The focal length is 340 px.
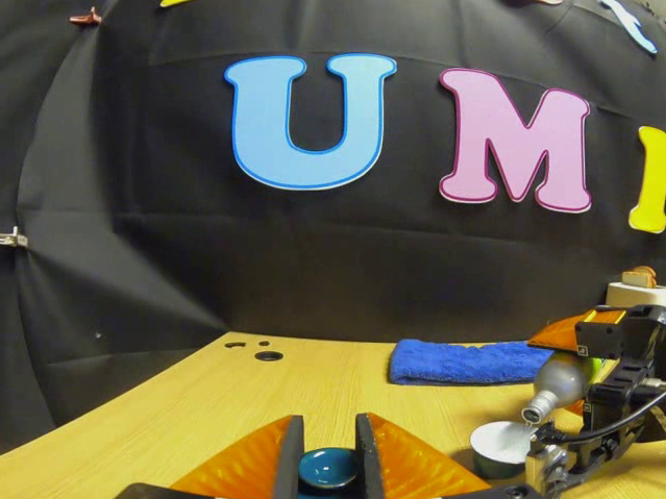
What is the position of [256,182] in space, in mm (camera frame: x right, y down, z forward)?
(-144, -145, 607)

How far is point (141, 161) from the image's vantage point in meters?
0.58

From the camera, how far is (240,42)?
0.56 metres

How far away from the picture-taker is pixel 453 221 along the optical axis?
0.62m

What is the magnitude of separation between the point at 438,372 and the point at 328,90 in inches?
24.08

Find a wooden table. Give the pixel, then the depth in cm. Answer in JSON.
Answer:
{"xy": [248, 404], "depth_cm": 38.1}

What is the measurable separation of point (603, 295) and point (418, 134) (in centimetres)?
63.4

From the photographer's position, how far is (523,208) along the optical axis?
60.5cm

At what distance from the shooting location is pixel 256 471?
8.5cm

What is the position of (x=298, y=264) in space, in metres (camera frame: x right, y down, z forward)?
(-0.068, 0.032, 0.646)

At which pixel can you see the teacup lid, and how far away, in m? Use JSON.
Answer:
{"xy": [328, 469], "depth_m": 0.099}

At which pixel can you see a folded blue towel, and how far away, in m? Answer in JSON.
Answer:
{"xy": [462, 360], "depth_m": 0.517}

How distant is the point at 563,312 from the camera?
63.4 cm

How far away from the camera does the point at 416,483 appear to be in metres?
0.07

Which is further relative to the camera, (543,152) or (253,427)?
(543,152)

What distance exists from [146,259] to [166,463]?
1.664 ft

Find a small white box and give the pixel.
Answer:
(644, 294)

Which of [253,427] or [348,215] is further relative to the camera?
[348,215]

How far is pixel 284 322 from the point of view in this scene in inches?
26.60

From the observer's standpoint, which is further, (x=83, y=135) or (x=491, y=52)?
(x=491, y=52)

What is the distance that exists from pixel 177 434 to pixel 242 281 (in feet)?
1.34
